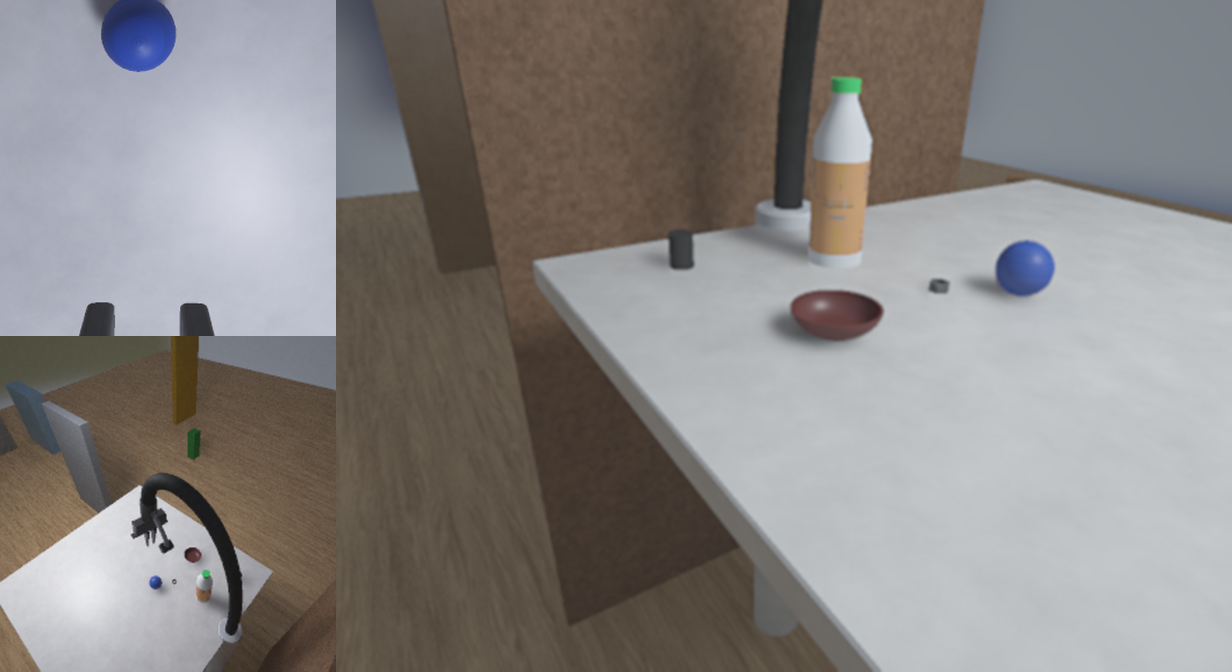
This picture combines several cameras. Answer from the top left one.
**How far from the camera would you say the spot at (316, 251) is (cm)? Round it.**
Close to 54 cm.

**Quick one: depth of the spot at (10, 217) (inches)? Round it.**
Roughly 20 in from the viewpoint.

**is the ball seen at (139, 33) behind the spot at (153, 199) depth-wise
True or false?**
False.

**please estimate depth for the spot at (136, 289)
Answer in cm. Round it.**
Its depth is about 55 cm.

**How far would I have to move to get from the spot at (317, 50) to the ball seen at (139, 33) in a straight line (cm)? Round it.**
They're about 16 cm apart.

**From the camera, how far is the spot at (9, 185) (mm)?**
It's 484 mm away.

